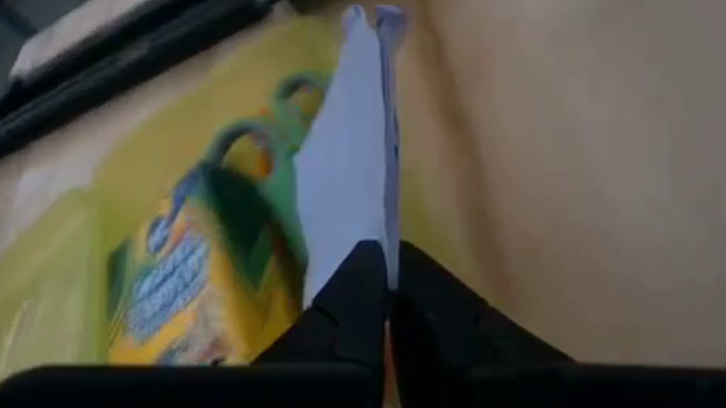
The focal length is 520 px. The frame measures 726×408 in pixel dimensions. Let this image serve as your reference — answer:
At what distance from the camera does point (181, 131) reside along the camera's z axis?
0.259m

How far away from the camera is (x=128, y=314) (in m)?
0.203

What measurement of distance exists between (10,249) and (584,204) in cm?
32.1

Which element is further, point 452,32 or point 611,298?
point 452,32

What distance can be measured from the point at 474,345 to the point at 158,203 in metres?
0.209

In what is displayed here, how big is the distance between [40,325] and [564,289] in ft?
0.865

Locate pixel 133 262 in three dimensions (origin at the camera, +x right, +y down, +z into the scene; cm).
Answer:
(-9.8, 2.5, 21.6)

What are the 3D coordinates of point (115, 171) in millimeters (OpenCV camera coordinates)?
(-127, -17, 259)

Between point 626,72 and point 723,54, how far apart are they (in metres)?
0.031

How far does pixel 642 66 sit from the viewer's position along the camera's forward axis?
19.6cm

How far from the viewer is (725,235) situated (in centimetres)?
15.8

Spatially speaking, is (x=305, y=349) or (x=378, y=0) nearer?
(x=305, y=349)

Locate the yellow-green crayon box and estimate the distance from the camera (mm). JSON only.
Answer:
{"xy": [198, 281], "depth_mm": 180}

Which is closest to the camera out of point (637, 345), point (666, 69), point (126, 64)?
point (637, 345)

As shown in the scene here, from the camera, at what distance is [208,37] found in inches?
13.37

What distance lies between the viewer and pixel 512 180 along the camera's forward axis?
0.197m

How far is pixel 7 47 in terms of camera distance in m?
3.229

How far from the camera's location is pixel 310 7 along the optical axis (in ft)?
1.017
